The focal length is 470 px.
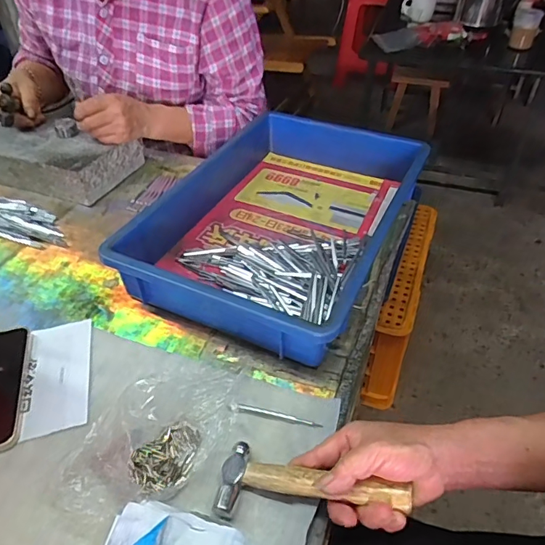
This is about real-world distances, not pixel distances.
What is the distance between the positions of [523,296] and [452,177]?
0.498 meters

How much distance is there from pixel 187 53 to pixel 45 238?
0.376 meters

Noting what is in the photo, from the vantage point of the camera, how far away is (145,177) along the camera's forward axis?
78.1cm

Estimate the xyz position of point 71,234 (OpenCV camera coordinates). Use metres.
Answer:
(-0.284, -0.054, 0.663)

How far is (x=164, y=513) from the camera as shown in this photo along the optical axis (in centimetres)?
34.4

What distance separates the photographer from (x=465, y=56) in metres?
1.234

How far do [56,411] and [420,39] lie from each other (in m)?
1.229

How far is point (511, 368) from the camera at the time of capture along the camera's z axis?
42.88 inches

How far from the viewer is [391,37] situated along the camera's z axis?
126.8cm

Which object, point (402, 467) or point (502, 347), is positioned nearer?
point (402, 467)

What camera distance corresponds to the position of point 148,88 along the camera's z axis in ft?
2.663

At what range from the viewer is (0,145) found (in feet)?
2.428

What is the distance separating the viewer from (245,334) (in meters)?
0.504

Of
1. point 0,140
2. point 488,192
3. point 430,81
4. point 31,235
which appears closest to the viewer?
point 31,235

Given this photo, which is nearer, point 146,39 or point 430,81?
point 146,39

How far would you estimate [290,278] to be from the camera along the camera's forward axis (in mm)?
558

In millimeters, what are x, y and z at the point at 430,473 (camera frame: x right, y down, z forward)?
(118, 151, 352)

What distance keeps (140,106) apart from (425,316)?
0.846m

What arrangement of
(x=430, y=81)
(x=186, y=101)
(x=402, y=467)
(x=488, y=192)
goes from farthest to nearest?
(x=430, y=81)
(x=488, y=192)
(x=186, y=101)
(x=402, y=467)

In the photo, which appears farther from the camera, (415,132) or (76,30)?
(415,132)

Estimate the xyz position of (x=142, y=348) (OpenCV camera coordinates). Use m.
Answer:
(-0.144, 0.085, 0.521)

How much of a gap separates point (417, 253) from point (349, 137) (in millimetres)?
418

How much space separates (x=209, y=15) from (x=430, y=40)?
732 millimetres
